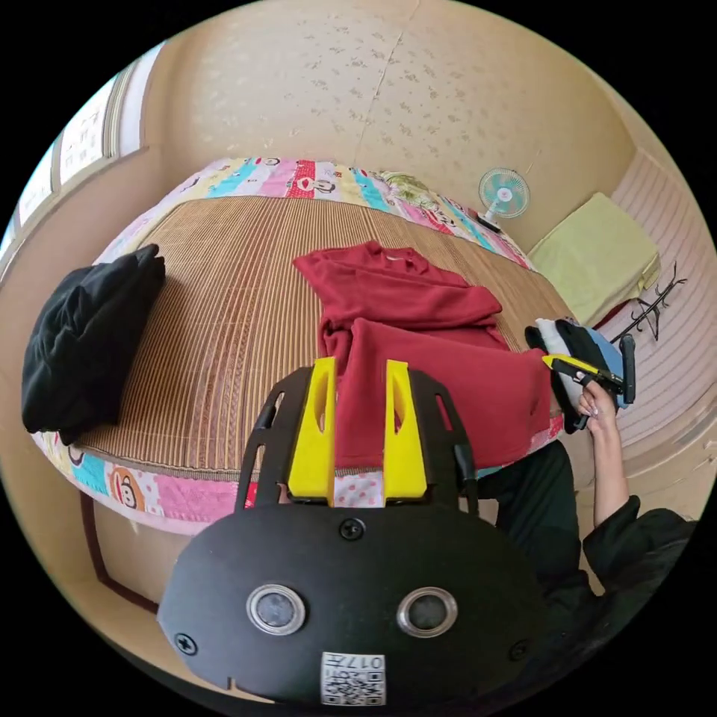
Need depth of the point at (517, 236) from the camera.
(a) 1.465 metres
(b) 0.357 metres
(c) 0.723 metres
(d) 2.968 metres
a
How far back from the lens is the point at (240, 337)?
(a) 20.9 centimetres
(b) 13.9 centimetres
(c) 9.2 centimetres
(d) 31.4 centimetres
d
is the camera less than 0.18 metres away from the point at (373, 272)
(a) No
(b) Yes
a
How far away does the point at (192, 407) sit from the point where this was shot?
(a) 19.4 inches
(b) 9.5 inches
b
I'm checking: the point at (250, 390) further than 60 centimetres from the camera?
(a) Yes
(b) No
b
